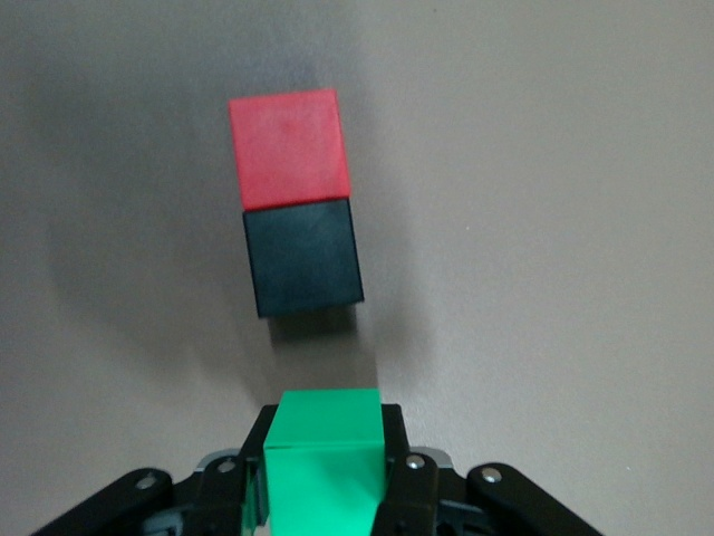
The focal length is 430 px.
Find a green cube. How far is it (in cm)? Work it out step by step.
Pixel: (324, 447)
Endpoints: (266, 462), (384, 462)
Size in pixels = 384 - 266 = 118 px
Real size ≈ 3.2 cm
Distance from the camera = focal length · real size / size in pixels = 430 · 3.2 / 118 = 11.7 cm
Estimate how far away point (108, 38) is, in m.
0.163
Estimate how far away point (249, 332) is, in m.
0.172
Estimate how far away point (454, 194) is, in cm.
17.9
